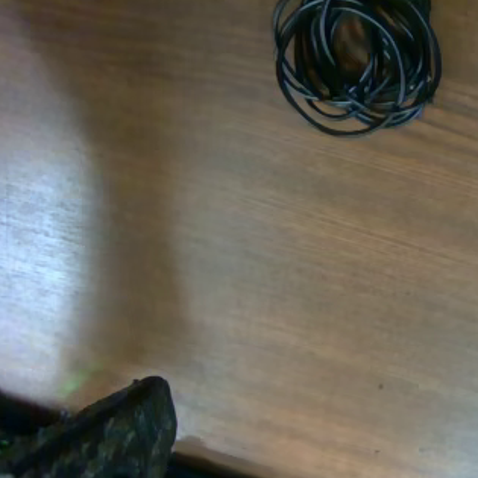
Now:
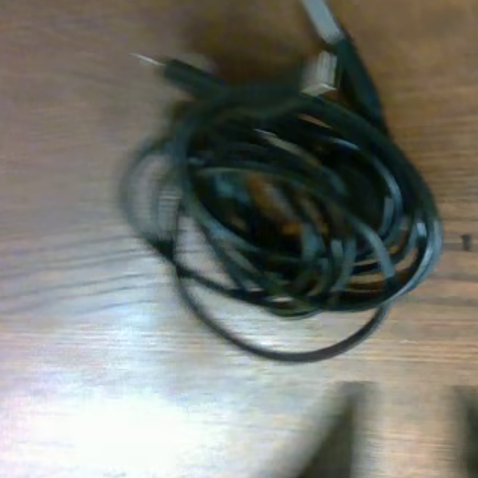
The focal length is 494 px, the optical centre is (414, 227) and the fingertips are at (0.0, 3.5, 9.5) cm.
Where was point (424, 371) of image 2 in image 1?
[377, 175]
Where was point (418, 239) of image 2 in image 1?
[422, 87]
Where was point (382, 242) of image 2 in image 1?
[405, 80]
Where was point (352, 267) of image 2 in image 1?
[379, 90]
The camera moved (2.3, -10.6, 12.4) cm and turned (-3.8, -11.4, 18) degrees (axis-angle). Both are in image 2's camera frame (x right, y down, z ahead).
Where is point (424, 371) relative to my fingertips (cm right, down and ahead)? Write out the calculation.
Same point in image 1: (377, 175)
Lens distortion: small
Without the rotation = (377, 175) rotated by (3.8, 11.4, -18) degrees = (455, 141)
Parallax in y = 141 − 371 = -230 px
Pixels from centre = 141 − 227 = -86 px
Depth = (focal length × move down − pixels from centre × move ahead) ÷ parallax = (494 × (-10.6) − (-86) × 12.4) ÷ (-230) = (-5236.4 − (-1066.4)) ÷ (-230) = -4170 ÷ (-230) = 18.1 cm
Right of the camera = (x − centre x) × depth ÷ focal length = (424 − 414) × 18.1 ÷ 494 = 0.4 cm
Down from the camera = (y − centre y) × depth ÷ focal length = (371 − 227) × 18.1 ÷ 494 = 5.3 cm
Offset = (right, down, depth) − fingertips = (0.4, 5.3, 18.1) − (0.0, 3.5, 9.5) = (0.4, 1.8, 8.6) cm
Between the fingers? no
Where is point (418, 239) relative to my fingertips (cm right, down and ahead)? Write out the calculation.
Same point in image 1: (422, 87)
Lens distortion: small
Without the rotation = (422, 87) rotated by (3.8, 11.4, -18) degrees = (470, 38)
Parallax in y = 38 − 239 = -201 px
Pixels from centre = 38 − 227 = -189 px
Depth = (focal length × move down − pixels from centre × move ahead) ÷ parallax = (494 × (-10.6) − (-189) × 12.4) ÷ (-201) = (-5236.4 − (-2343.6)) ÷ (-201) = -2892.8 ÷ (-201) = 14.4 cm
Right of the camera = (x − centre x) × depth ÷ focal length = (418 − 414) × 14.4 ÷ 494 = 0.1 cm
Down from the camera = (y − centre y) × depth ÷ focal length = (239 − 227) × 14.4 ÷ 494 = 0.3 cm
Offset = (right, down, depth) − fingertips = (0.1, 0.3, 14.4) − (0.0, 3.5, 9.5) = (0.1, -3.2, 4.9) cm
Between the fingers? no
